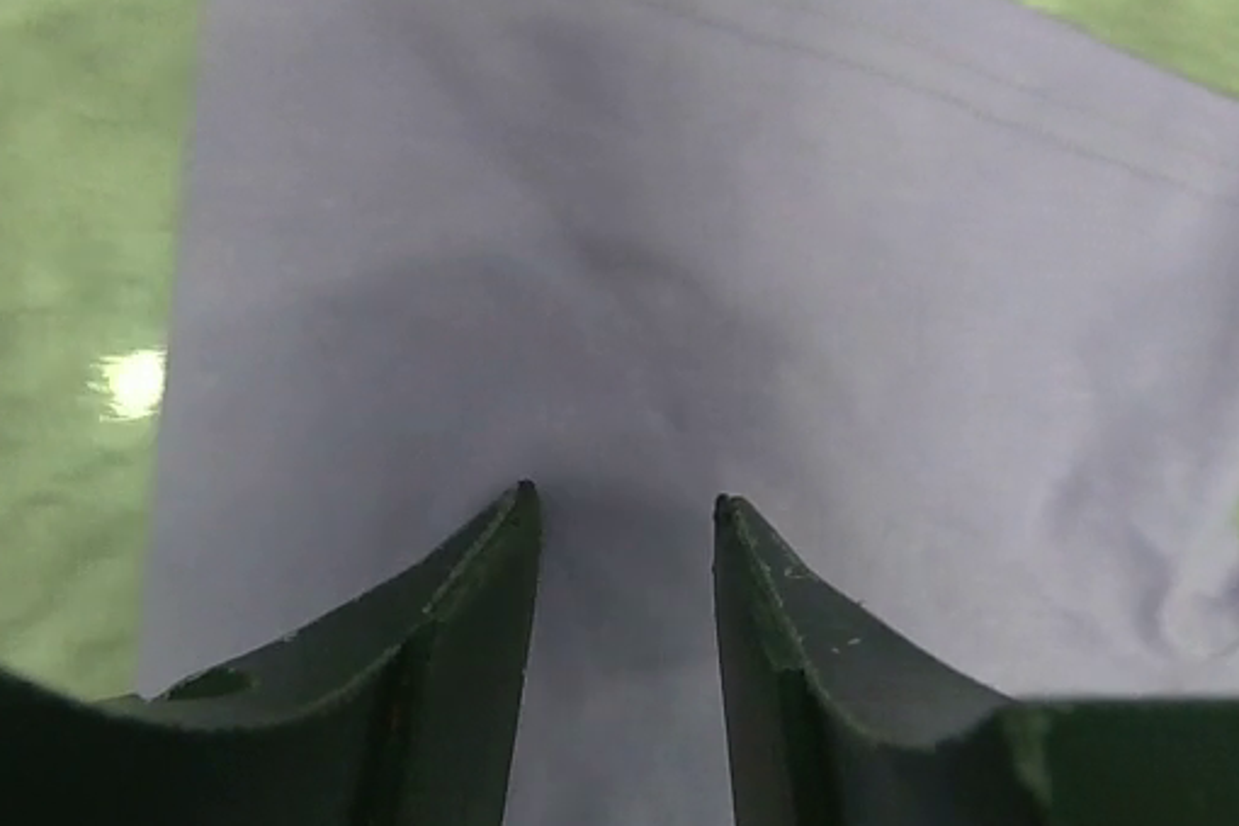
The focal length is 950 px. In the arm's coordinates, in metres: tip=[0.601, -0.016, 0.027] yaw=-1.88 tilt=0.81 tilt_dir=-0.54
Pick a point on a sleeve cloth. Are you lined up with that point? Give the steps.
Sleeve cloth: pixel (737, 200)
Going straight down, the gripper lands at: (611, 501)
Error right in the image ≈ 0.021 m
Error up in the image ≈ 0.050 m
Image right, in the arm's axes = (cos(yaw), sin(yaw)) = (cos(-1.88), sin(-1.88)) = (-0.304, -0.953)
Image up, in the arm's axes = (-sin(yaw), cos(yaw)) = (0.953, -0.304)
Move = error right * image right + error up * image up = 0.021 * (-0.304, -0.953) + 0.050 * (0.953, -0.304) = (0.041, -0.035) m
New position = tip + move = (0.601, -0.016) + (0.041, -0.035) = (0.642, -0.051) m
Length of the move = sqrt(0.041^2 + (-0.035)^2) = 0.054 m
Lined up (within 0.02 m)? 0.054 >= 0.02, so no
